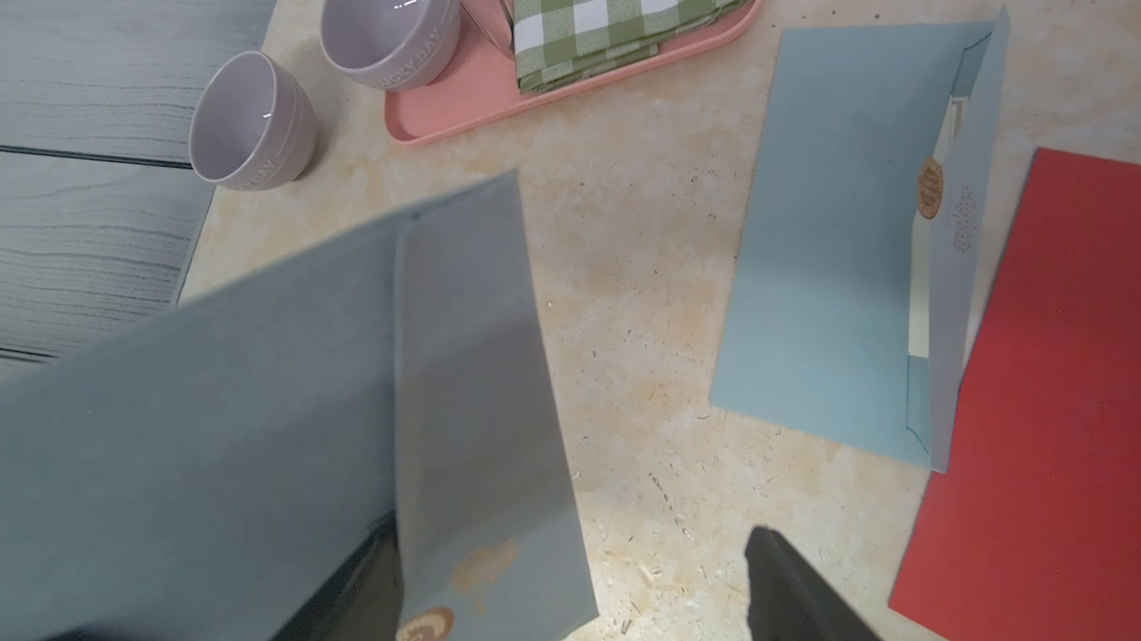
If rows were numbered upward starting from the bottom edge, which of the round gold seal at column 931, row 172 or the light blue envelope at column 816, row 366 would be in a higher-numbered row? the round gold seal
To put the round gold seal dead centre, is aiming the camera a bit more to the left the correct fix? no
Which border of the image, left or right, is nearer to the light blue envelope? right
